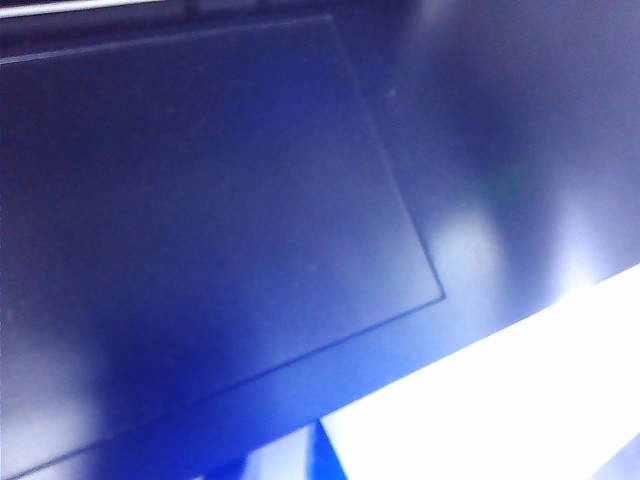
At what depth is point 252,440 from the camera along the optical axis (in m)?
0.082

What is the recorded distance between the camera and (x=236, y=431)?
0.081 metres

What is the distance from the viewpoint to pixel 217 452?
0.259 feet
